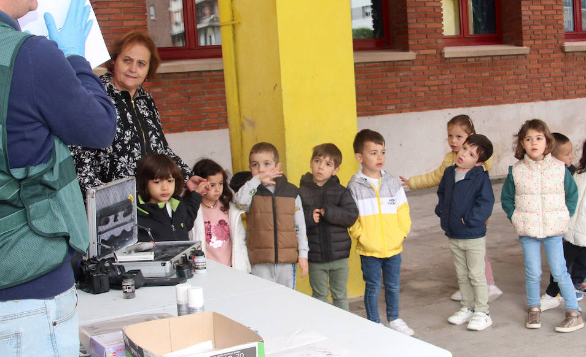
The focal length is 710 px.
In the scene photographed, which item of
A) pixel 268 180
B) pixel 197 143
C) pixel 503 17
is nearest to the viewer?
pixel 268 180

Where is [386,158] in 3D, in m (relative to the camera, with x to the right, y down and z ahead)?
(1.43, -0.31, 10.86)

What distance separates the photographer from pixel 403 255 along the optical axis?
278 inches

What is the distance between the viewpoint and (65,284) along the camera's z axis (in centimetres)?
186

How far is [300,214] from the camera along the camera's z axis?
4.50 m

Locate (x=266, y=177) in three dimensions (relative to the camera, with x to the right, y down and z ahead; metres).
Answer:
(-0.16, -0.01, 4.42)

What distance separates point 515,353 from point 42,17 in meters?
3.23

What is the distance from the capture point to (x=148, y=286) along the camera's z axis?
312cm

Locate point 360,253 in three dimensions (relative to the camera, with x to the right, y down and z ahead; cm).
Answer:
(45, 50, 474)

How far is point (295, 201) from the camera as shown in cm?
451

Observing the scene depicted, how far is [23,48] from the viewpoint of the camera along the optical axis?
166 cm

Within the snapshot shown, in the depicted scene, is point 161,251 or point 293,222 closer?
point 161,251

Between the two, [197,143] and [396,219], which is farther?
[197,143]

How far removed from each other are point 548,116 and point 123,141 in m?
9.64

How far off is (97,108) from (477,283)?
3539 millimetres

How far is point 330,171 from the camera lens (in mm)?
4652

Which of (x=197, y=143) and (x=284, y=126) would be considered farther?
(x=197, y=143)

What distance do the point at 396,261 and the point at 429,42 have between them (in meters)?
6.89

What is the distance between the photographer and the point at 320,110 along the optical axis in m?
5.34

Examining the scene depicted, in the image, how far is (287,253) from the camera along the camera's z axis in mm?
4497

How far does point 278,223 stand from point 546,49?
28.9ft

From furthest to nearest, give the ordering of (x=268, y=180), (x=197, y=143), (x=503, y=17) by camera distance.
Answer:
(x=503, y=17) > (x=197, y=143) > (x=268, y=180)

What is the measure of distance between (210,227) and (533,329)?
2.22m
